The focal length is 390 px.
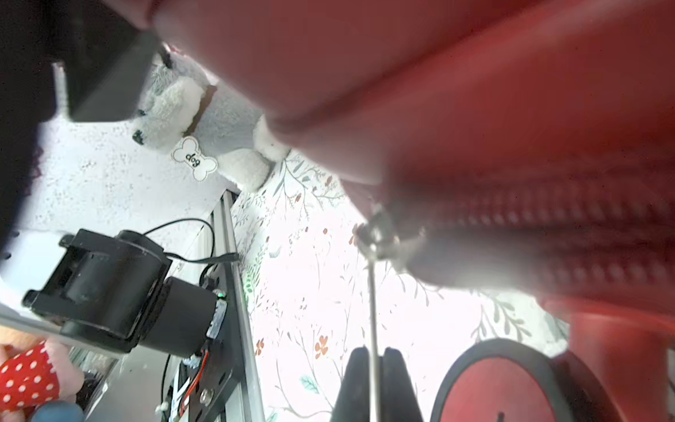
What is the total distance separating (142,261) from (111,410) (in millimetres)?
385

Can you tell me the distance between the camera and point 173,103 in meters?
0.47

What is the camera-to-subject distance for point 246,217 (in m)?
0.56

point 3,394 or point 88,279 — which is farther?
point 3,394

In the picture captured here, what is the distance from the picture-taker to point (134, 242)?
38.0 cm

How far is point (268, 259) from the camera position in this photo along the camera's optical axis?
43.2 centimetres

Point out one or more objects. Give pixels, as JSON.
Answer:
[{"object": "zippers", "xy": [666, 226]}]

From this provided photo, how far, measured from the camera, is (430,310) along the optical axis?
218 millimetres

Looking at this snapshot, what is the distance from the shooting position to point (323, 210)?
0.38 meters

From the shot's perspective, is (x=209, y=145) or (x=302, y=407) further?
(x=209, y=145)

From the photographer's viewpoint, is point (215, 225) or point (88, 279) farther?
point (215, 225)

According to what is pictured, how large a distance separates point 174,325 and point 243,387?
0.10 meters

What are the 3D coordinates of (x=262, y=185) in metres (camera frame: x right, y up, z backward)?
(-0.105, 0.037, -0.568)

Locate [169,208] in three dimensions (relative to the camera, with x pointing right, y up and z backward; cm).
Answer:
(-29.0, 1.0, -71.5)

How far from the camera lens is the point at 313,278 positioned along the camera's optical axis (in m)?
0.34

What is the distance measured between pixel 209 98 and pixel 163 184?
0.831ft

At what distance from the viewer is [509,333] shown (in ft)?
0.57

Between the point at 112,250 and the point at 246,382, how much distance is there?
0.521 ft
